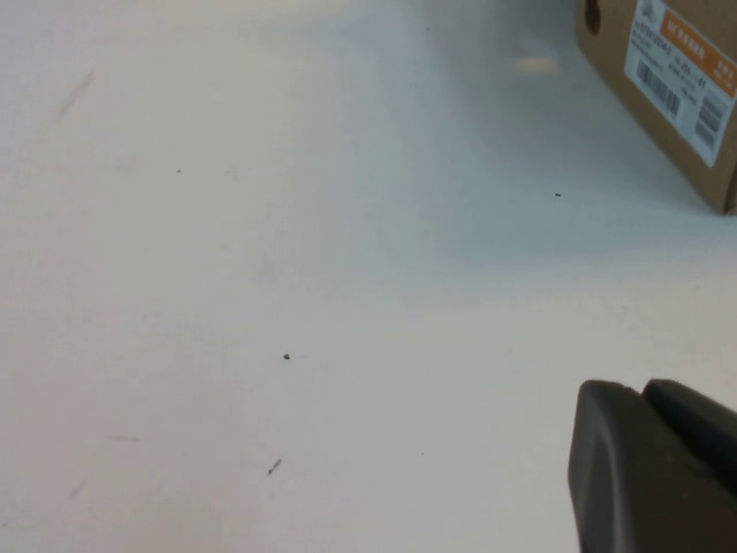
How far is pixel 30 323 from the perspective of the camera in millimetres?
302

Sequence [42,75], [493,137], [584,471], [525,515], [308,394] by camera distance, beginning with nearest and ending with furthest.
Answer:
1. [584,471]
2. [525,515]
3. [308,394]
4. [493,137]
5. [42,75]

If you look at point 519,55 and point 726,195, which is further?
point 519,55

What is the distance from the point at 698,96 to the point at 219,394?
270 millimetres

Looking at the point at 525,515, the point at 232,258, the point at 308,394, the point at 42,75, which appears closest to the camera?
the point at 525,515

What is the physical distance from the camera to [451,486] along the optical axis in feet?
0.780

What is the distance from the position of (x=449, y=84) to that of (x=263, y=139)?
5.17 inches

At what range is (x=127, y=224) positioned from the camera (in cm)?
35.2

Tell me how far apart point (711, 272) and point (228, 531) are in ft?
0.764

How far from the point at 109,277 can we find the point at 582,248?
0.219 metres

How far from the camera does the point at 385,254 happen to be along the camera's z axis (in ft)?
1.083

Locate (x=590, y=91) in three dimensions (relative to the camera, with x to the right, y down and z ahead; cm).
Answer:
(14.2, -12.6, 44.2)

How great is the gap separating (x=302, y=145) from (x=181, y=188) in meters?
0.075

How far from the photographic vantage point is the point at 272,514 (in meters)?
0.232

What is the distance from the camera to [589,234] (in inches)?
13.24

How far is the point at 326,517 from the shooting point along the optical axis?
23.0 centimetres

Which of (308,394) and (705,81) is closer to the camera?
(308,394)

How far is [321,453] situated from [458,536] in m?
0.055

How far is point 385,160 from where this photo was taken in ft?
1.281

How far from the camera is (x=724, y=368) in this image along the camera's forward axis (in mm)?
273

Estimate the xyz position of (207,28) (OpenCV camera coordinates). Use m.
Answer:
(-0.119, -0.201, 0.534)

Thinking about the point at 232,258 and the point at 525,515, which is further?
the point at 232,258

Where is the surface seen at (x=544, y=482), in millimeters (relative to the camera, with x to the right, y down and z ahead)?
(61, 64, 238)
